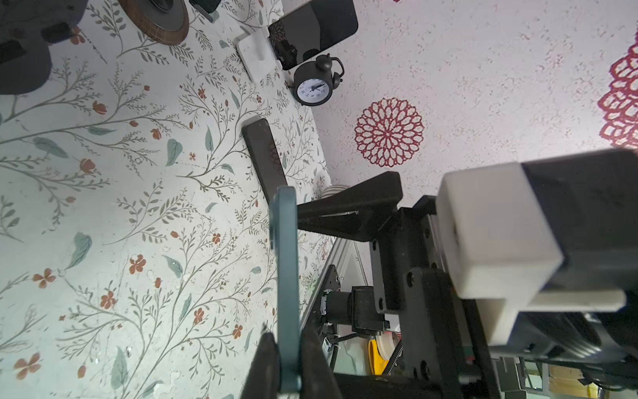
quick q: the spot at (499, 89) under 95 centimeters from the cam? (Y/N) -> Y.
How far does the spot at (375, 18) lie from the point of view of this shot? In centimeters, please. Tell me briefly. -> The distance from the camera to the spot at (375, 18) is 60.9 centimeters.
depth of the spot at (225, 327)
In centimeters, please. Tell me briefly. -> The camera is separated from the spot at (225, 327) by 33.0 centimeters.
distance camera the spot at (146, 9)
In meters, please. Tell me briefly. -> From where the picture was taken, the spot at (146, 9) is about 0.264 meters away.
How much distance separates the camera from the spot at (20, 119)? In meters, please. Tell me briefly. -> The distance between the lens and the spot at (20, 119) is 0.169 meters.
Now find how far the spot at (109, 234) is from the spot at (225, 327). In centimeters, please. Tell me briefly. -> The straight-line distance between the spot at (225, 327) and the spot at (109, 234) is 18.1 centimeters.
